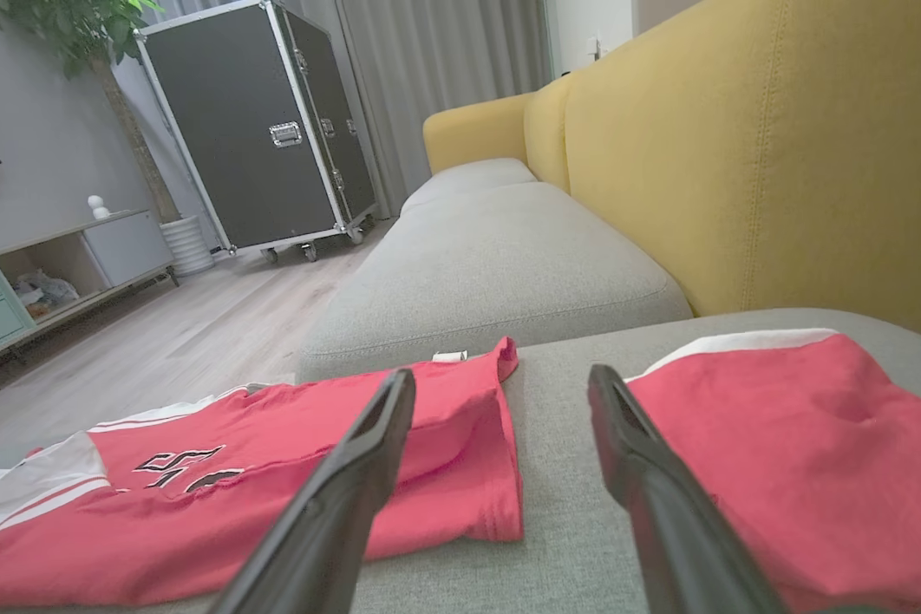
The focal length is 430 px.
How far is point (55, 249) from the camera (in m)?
2.04
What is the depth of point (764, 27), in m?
0.41
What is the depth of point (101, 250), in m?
2.11
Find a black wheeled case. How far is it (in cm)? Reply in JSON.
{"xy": [262, 131], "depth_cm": 220.4}
